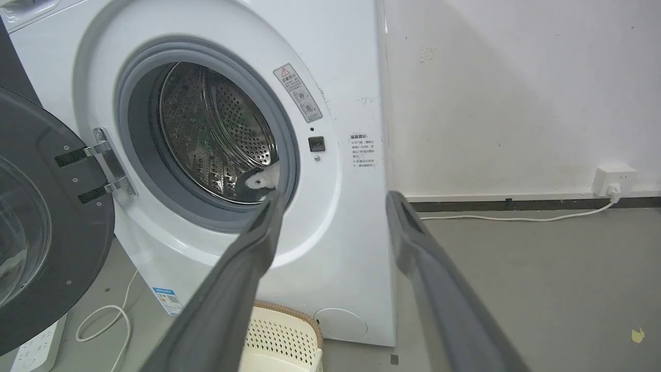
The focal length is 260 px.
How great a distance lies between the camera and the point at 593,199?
0.78 meters

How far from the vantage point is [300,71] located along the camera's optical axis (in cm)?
32.2

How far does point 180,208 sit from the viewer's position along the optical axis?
50.1 centimetres

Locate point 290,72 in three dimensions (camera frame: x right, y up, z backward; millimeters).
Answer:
(-49, 145, -327)

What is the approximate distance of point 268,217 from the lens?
9.1 centimetres

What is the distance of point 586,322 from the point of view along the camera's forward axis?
1.687ft

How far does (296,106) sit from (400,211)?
0.938ft

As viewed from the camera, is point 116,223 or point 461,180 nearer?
point 116,223

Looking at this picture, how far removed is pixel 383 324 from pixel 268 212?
49.9 cm

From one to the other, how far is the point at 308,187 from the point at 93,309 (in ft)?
2.99

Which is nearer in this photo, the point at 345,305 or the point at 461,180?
the point at 345,305

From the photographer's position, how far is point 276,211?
9.5 centimetres

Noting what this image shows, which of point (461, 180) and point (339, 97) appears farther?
point (461, 180)

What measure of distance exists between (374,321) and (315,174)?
32.5 centimetres

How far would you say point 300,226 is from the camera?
443mm

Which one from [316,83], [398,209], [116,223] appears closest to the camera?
[398,209]

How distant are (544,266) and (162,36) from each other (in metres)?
0.97

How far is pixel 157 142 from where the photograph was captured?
50.6cm

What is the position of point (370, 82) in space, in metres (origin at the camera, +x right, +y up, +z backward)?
(0.049, 0.118, -0.294)

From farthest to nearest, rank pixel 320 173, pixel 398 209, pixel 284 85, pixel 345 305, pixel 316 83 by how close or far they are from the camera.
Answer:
pixel 345 305
pixel 320 173
pixel 284 85
pixel 316 83
pixel 398 209

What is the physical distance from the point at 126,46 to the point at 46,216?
1.036 ft

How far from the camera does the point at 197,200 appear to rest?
536mm

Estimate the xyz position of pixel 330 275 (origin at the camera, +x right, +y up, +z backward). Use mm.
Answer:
(3, -167, -458)
